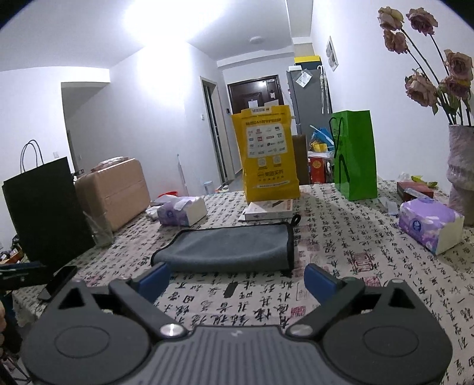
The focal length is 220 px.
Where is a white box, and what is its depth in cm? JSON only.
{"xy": [280, 209], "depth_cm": 58.3}
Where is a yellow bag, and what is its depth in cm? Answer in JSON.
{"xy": [262, 128], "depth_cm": 59.6}
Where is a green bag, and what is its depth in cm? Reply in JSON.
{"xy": [351, 127], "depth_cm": 52.2}
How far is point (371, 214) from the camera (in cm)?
49.1
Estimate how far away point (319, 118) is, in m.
2.759
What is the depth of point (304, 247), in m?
0.429
